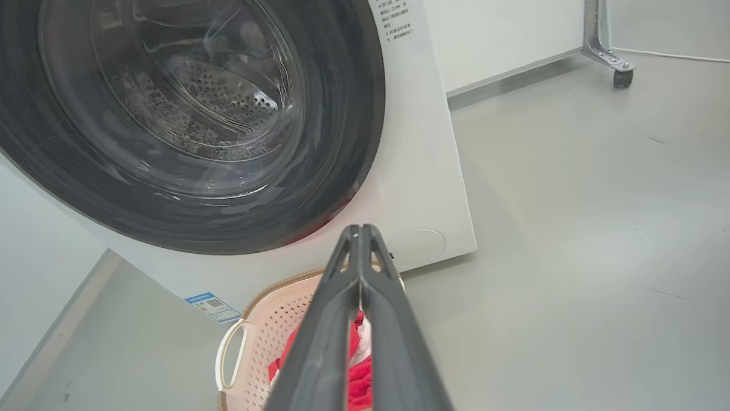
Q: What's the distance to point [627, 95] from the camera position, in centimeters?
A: Depth: 82 cm.
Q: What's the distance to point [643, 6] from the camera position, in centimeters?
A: Depth: 115 cm.
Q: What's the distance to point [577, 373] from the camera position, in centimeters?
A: Depth: 40 cm.
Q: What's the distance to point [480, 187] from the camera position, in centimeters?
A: Depth: 78 cm.
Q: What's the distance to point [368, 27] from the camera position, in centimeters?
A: Depth: 33 cm.
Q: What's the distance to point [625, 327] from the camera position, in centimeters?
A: Depth: 41 cm.
